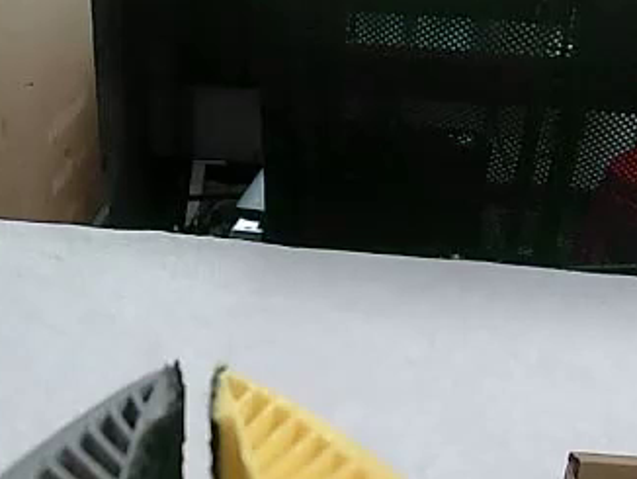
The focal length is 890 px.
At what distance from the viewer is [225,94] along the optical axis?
1619 millimetres

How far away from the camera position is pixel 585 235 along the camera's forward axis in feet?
2.347

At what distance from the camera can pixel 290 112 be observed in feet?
2.213

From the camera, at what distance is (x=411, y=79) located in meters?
0.657

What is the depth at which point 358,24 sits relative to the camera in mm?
637

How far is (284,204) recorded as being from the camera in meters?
0.717

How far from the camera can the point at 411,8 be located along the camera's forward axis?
0.629 meters

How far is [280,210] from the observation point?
2.365ft
